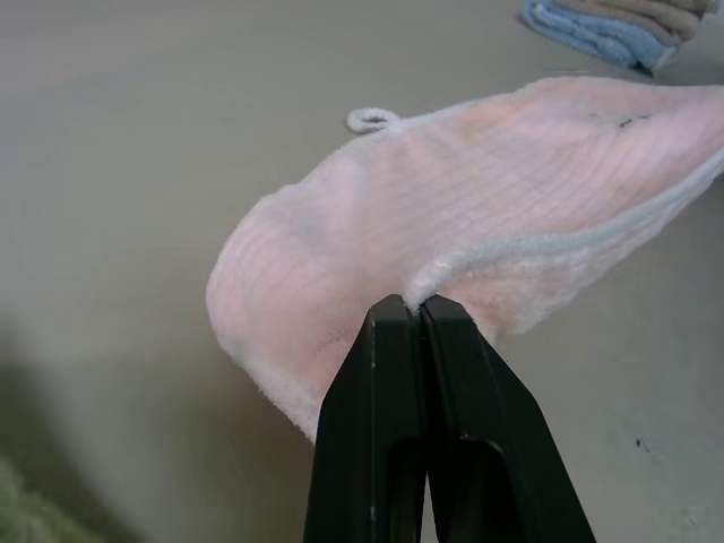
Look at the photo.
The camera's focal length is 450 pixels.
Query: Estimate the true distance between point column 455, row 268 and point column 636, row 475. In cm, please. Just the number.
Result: 16.2
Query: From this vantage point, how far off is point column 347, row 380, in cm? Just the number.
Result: 6.8
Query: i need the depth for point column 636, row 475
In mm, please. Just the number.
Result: 194
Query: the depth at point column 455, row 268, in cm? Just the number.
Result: 10.3
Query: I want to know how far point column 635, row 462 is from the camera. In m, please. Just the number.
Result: 0.198
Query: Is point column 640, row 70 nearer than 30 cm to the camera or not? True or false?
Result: False
